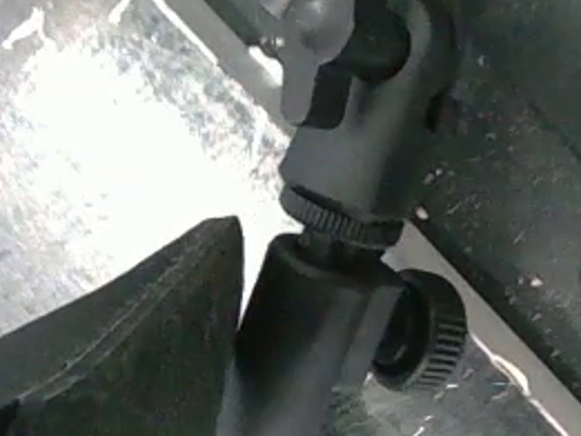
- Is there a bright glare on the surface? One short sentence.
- Yes, there is a bright white glare on the surface.
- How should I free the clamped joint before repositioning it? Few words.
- Loosen the knob first.
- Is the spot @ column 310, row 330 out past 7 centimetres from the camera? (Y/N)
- Y
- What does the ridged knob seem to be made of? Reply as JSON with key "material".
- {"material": "plastic"}
